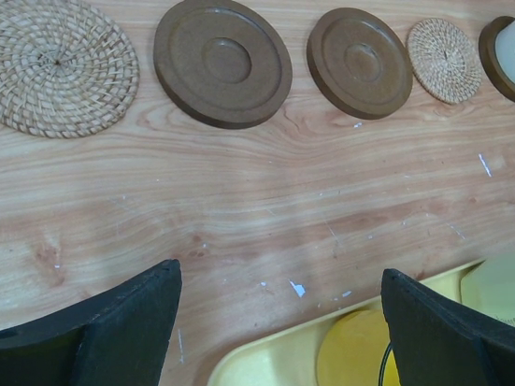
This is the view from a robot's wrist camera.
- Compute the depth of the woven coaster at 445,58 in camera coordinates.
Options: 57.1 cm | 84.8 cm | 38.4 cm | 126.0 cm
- 38.4 cm
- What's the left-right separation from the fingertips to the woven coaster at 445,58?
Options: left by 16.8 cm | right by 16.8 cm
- right by 16.8 cm
